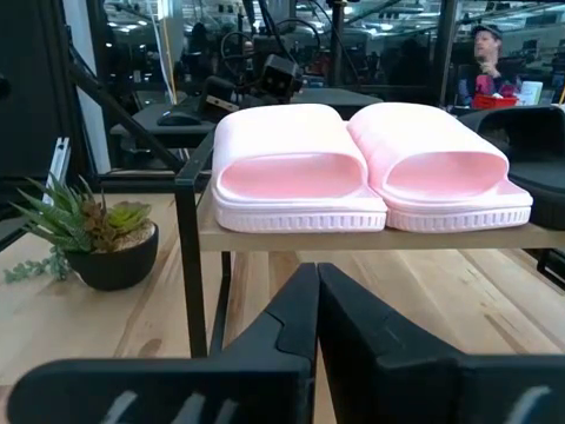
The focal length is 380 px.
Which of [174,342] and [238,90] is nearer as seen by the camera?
[174,342]

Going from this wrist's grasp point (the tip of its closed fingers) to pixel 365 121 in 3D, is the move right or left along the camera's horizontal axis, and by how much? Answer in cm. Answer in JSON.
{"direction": "right", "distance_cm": 5.0}

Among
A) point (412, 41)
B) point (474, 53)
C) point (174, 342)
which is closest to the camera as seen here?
point (174, 342)

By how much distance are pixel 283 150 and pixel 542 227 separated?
174 millimetres

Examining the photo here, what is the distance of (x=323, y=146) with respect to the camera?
227 mm

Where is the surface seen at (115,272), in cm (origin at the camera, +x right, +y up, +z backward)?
(-18.0, -6.6, -41.1)

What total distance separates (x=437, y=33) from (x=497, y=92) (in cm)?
150.6

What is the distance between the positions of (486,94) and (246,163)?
265.5 centimetres

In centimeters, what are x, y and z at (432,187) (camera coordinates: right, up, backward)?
(9.5, 1.5, -24.0)

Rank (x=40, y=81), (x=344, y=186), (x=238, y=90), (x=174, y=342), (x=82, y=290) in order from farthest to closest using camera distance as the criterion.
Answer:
1. (x=40, y=81)
2. (x=238, y=90)
3. (x=82, y=290)
4. (x=174, y=342)
5. (x=344, y=186)

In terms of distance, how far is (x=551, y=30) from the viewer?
2698mm

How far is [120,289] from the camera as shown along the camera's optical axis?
0.42 metres

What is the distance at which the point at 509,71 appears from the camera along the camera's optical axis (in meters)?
2.90

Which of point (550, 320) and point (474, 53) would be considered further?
point (474, 53)

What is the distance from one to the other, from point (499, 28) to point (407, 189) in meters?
3.57

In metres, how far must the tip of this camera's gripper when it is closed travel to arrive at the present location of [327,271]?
0.01

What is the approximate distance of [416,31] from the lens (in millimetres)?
3599

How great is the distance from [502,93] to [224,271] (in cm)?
252.8

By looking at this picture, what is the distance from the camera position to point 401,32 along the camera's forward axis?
3611mm

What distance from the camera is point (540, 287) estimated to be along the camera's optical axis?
1.436ft

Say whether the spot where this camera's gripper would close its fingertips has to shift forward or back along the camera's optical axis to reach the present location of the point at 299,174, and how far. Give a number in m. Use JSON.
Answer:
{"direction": "forward", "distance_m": 0.119}

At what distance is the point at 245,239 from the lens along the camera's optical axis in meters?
0.23

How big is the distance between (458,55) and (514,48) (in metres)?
0.58

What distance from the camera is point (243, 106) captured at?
1.896ft

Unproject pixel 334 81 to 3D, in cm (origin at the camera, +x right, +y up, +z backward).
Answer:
(21.4, 53.1, -155.6)

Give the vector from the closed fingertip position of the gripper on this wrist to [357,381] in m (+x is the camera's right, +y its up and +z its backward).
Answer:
(0.002, -0.011, 0.043)

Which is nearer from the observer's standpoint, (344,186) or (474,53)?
(344,186)
